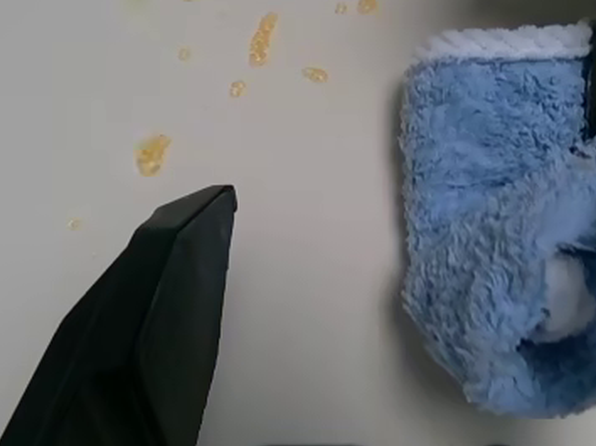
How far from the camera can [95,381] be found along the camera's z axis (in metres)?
0.081

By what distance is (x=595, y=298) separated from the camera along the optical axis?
0.500ft

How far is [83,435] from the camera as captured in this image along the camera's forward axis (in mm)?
80

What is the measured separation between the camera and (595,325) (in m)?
0.155

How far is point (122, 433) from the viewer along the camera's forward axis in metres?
0.086

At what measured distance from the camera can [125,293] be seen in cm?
9.0

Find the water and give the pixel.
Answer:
(261, 39)
